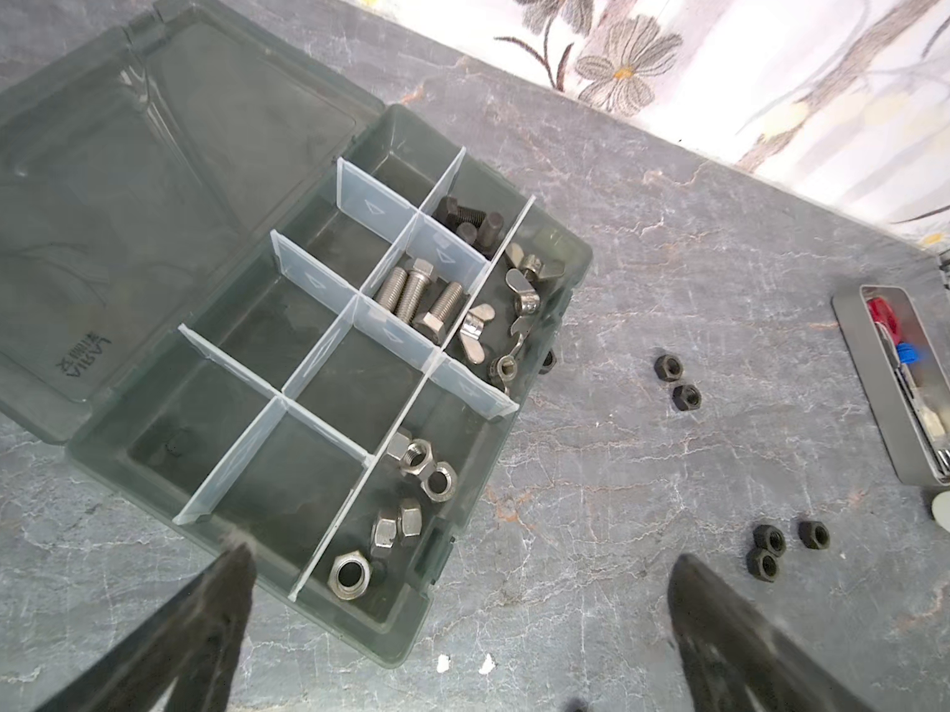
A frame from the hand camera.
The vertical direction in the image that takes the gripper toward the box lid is up.
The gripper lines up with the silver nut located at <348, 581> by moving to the left.
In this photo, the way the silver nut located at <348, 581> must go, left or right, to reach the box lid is left.
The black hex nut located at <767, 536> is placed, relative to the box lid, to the right in this shot.
